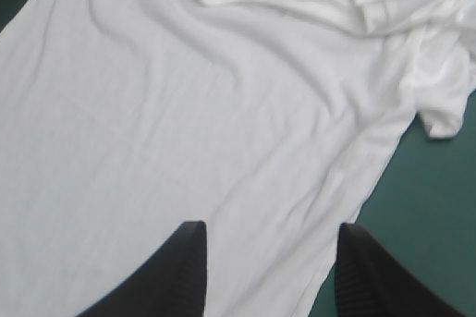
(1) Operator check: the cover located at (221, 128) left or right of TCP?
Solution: Left.
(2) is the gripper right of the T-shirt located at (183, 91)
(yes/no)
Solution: Yes.
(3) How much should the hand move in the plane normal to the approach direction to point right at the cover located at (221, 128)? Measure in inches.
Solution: 1.7 in to the left; 2.8 in down.
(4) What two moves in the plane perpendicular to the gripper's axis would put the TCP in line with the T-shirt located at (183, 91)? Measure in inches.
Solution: 3.2 in to the left; 1.7 in down.
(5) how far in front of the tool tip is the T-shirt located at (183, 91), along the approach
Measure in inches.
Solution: Around 12.7 in.
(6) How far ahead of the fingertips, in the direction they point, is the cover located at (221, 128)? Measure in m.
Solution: Around 0.291 m.
